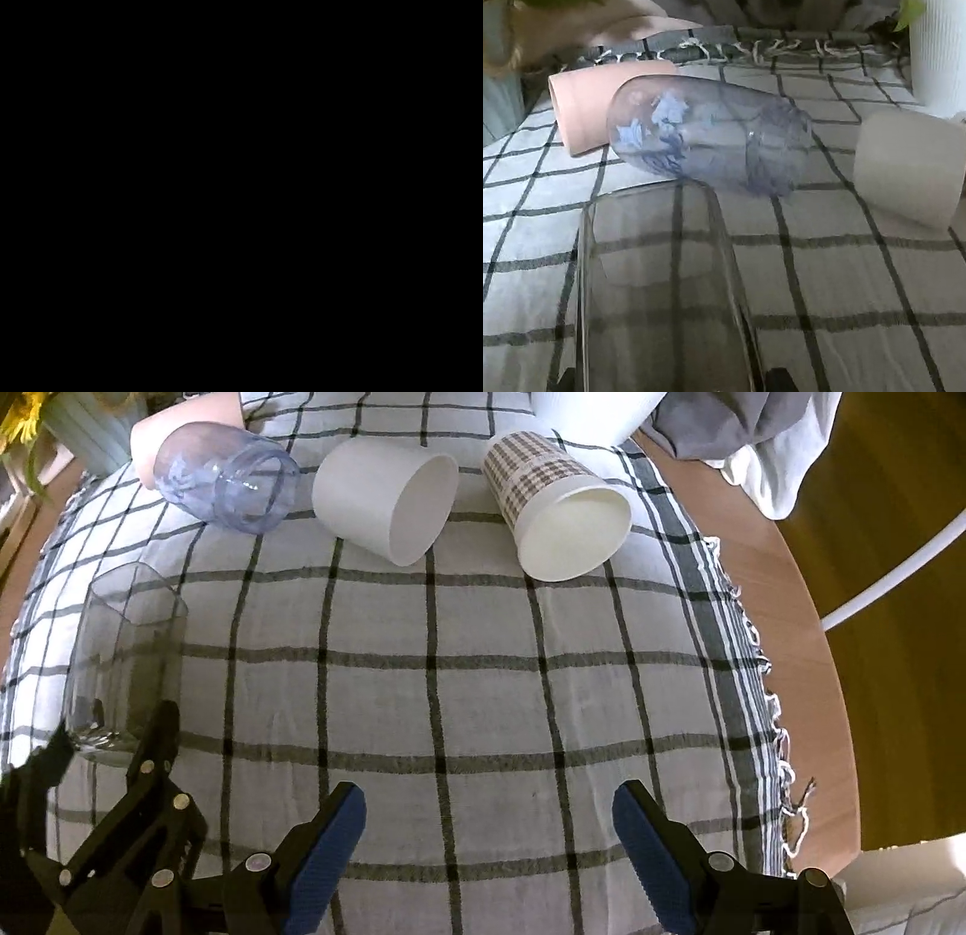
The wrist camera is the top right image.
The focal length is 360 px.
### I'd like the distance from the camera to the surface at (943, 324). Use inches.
6.0

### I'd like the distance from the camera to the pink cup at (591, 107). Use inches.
10.4

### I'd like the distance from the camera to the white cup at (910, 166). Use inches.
7.2

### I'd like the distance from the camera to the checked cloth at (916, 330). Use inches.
5.9

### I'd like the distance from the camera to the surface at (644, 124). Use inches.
8.5

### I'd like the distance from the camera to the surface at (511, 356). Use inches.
5.7

